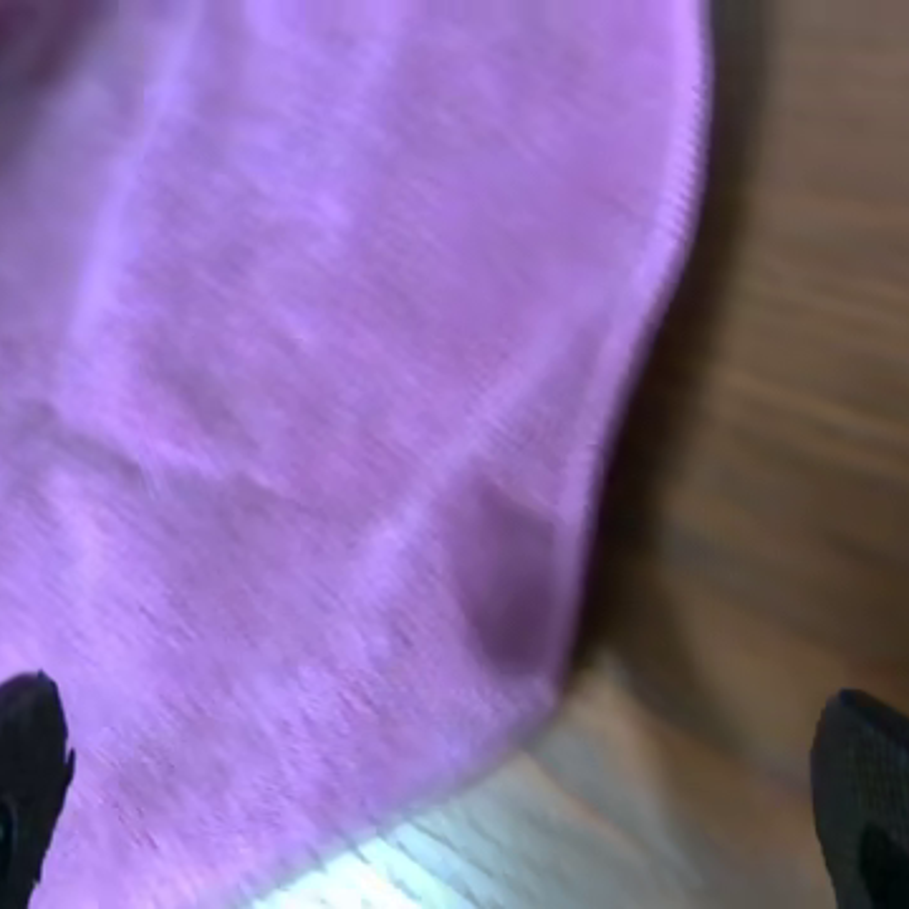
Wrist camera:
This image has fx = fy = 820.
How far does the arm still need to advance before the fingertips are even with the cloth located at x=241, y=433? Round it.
Roughly 11cm
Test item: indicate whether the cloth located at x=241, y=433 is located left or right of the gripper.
Left
